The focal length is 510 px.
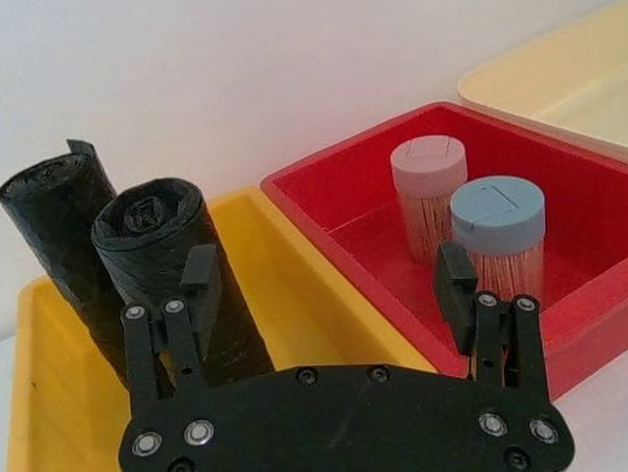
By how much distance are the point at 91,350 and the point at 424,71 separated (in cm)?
40.1

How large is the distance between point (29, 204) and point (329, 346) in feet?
0.66

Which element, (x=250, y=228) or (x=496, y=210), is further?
(x=250, y=228)

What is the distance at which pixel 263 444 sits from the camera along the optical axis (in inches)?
4.17

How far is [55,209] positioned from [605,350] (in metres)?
0.30

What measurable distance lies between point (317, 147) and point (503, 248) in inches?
10.05

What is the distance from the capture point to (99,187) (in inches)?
10.15

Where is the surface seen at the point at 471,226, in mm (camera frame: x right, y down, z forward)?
(89, -6, 285)

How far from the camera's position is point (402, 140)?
0.46m

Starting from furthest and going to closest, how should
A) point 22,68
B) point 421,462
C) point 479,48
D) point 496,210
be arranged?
point 479,48 > point 22,68 > point 496,210 > point 421,462

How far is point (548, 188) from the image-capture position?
1.217 feet

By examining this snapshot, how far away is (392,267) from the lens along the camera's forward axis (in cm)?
40.2

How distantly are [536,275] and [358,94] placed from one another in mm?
265

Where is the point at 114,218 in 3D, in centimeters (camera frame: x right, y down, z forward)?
(-8.4, -0.7, 21.4)

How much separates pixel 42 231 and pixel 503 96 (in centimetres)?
44.7

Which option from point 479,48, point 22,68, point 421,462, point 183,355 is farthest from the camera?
point 479,48

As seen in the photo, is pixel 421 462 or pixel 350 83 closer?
pixel 421 462

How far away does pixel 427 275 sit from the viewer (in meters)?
0.39

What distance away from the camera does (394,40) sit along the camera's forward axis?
0.49 metres

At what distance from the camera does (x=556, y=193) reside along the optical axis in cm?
36.6

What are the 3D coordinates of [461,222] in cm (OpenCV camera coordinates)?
(8.5, -0.8, 29.0)

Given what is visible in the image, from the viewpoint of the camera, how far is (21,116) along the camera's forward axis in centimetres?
37.3

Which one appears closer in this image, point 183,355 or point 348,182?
point 183,355
